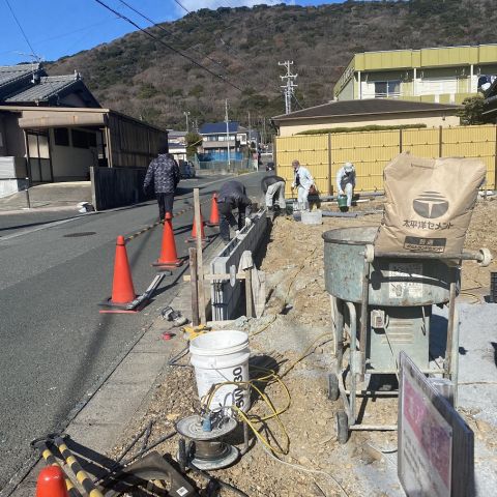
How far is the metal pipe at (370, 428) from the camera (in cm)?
344.1
